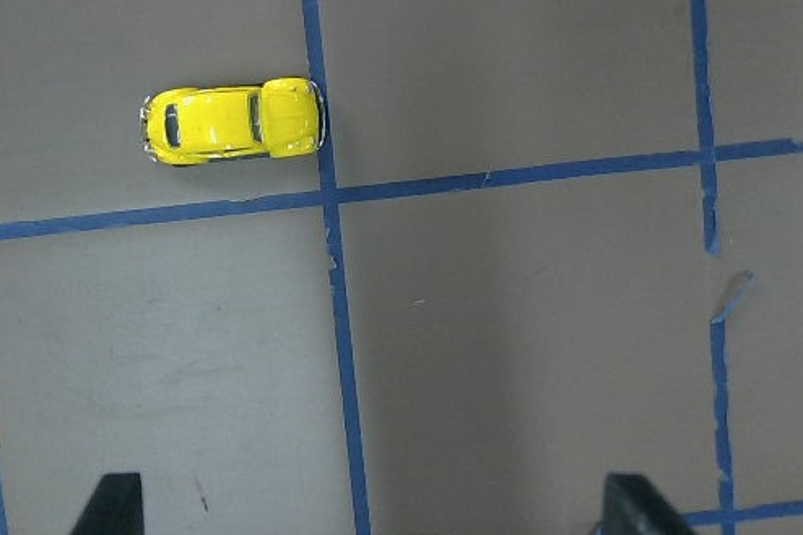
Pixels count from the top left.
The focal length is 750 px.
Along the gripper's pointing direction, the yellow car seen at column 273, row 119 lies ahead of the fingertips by 30.2 cm.
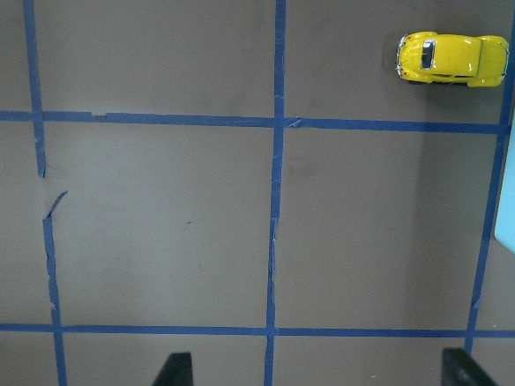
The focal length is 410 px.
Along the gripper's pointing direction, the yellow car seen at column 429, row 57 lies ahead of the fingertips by 25.1 cm.
